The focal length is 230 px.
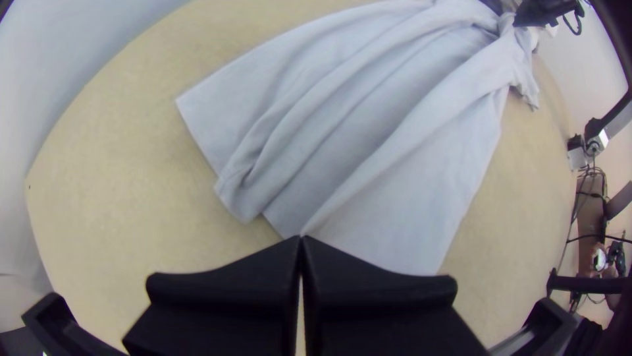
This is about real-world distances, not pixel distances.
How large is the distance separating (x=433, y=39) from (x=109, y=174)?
39.8 centimetres

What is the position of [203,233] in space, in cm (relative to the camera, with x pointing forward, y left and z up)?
(17.1, 7.9, -4.1)

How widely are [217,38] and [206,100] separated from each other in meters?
0.09

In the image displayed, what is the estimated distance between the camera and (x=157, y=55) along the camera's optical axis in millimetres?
195

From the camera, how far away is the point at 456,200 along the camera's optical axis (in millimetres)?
178

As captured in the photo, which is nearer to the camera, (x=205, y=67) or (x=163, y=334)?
(x=163, y=334)

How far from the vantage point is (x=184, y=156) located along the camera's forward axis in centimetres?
18.0

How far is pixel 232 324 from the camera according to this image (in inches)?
1.50

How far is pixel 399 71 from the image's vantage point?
0.631ft

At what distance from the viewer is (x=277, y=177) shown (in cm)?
17.3

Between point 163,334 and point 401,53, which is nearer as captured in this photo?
point 163,334

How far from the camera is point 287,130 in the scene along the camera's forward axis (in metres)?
0.17

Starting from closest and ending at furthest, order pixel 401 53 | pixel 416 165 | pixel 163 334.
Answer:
pixel 163 334 < pixel 416 165 < pixel 401 53

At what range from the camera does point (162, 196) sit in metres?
0.17

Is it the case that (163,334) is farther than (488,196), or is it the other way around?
(488,196)

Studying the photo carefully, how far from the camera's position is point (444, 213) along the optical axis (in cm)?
17.6

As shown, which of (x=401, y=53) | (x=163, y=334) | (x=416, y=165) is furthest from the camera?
(x=401, y=53)

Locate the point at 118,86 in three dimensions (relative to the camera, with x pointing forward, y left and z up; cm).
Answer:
(18.6, 21.3, 11.3)

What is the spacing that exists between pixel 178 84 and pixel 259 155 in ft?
0.39

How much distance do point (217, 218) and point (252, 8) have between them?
244 mm

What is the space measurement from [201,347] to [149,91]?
245 millimetres

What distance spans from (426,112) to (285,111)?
12.7cm

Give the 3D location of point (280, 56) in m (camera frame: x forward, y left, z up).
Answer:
(0.187, 0.018, 0.117)
